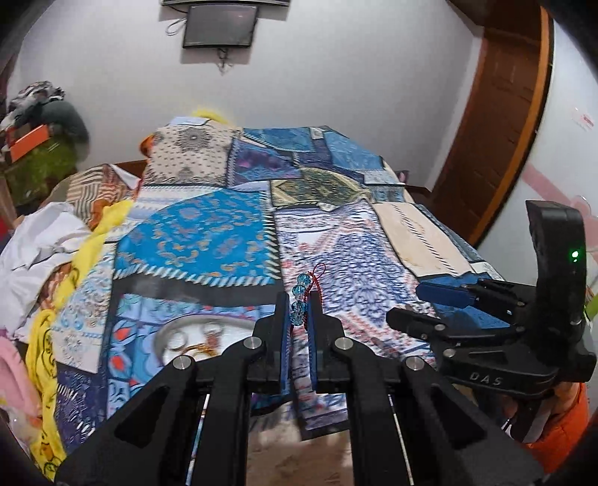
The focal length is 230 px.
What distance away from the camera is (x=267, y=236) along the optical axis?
315mm

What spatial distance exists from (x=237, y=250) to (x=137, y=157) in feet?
4.79

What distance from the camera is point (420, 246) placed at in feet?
1.15

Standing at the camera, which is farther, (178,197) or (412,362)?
(178,197)

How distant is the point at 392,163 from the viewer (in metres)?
1.83

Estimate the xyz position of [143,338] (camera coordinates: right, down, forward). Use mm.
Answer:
(-156, 97, 175)

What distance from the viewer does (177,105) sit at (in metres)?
1.07

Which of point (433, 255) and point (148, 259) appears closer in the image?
point (148, 259)

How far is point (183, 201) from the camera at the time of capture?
1.121 feet

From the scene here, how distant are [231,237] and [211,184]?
0.27 m

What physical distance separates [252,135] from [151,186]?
359mm

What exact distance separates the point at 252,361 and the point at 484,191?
2.01 meters

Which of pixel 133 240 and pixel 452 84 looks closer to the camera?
pixel 133 240

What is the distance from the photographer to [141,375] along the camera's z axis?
5.79 inches

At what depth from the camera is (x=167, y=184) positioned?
48.2cm

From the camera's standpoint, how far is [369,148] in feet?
5.50

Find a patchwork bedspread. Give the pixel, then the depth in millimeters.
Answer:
(232,239), 301 millimeters

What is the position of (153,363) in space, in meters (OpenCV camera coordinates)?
(-0.136, 0.114, 0.159)
